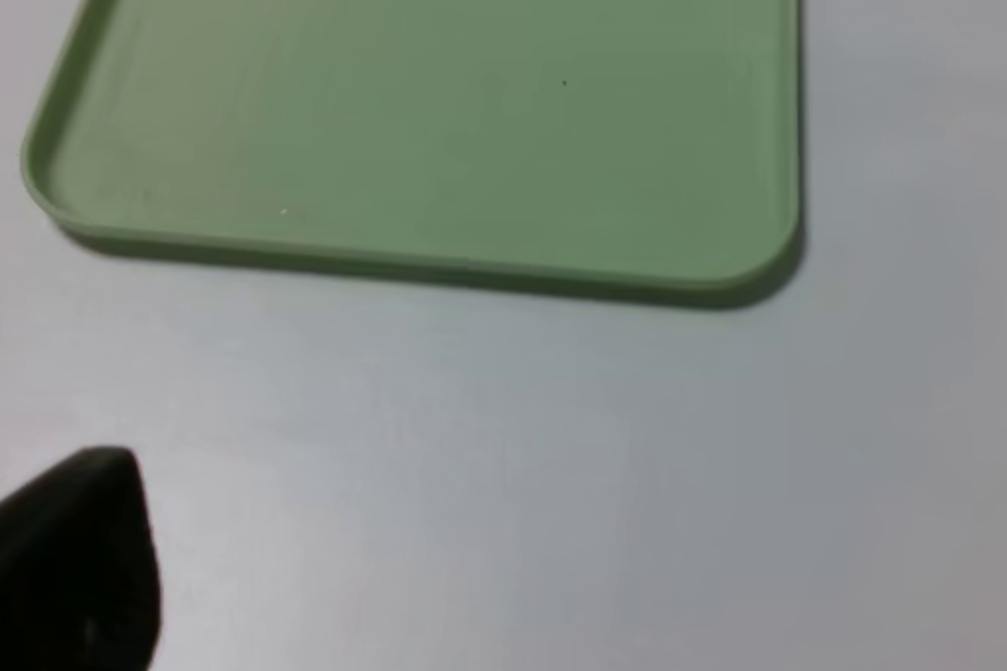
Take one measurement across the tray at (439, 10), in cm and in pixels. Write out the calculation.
Actual size ≈ 26.2 cm
Edge pixels: (76, 22), (796, 22)
Apparent size = 796 − 76 = 720 px
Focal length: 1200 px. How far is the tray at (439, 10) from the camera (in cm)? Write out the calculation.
Distance = focal length × actual size ÷ apparent size = 1200 × 26.2 ÷ 720 = 43.7 cm
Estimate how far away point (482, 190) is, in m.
0.405
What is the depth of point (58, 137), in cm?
40.9
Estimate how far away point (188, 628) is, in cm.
32.5
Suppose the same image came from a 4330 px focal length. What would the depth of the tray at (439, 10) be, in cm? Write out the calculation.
Distance = focal length × actual size ÷ apparent size = 4330 × 26.2 ÷ 720 = 157.6 cm
